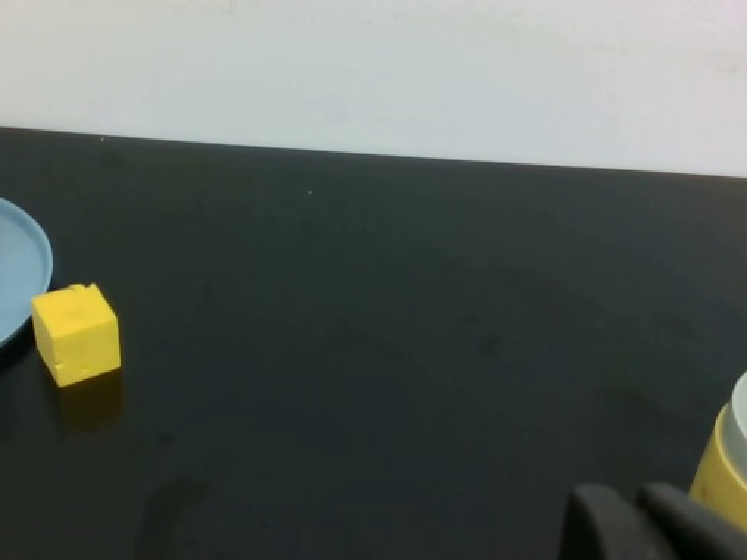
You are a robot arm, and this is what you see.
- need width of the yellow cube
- Roughly 5 centimeters.
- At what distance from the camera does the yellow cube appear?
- It's about 43 centimeters away.
